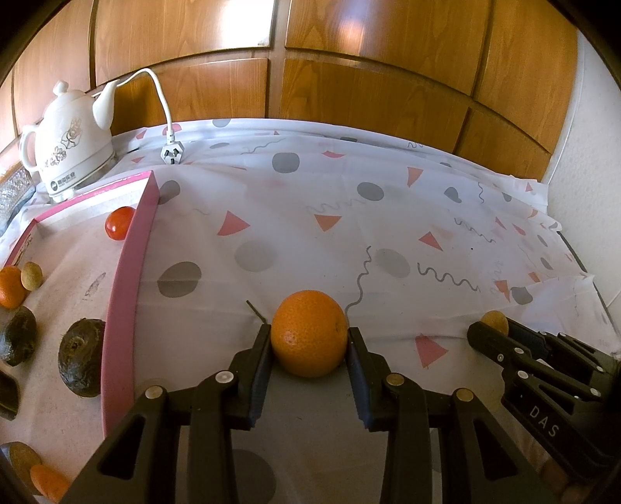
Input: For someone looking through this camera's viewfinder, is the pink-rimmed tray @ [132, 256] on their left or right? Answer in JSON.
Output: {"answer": "left"}
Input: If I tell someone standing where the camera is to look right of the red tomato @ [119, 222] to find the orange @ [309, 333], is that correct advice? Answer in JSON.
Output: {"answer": "yes"}
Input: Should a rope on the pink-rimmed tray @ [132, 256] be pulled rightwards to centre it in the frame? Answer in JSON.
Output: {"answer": "yes"}
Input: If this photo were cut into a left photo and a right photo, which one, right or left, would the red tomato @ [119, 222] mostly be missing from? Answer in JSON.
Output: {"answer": "right"}
